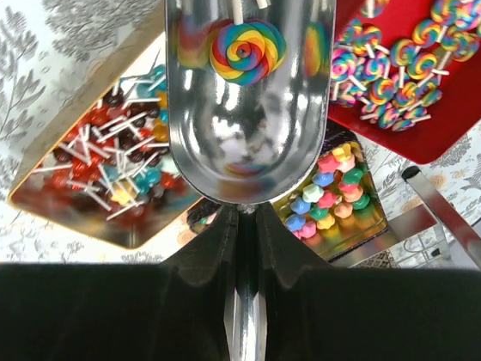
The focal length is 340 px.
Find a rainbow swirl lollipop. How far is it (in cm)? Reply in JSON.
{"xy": [247, 51], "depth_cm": 10.8}
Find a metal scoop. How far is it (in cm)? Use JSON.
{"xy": [246, 142], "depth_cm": 11.8}
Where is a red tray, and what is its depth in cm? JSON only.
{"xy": [478, 82], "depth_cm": 31.0}
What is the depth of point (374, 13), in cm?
26.1
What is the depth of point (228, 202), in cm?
12.1
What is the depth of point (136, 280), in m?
0.033
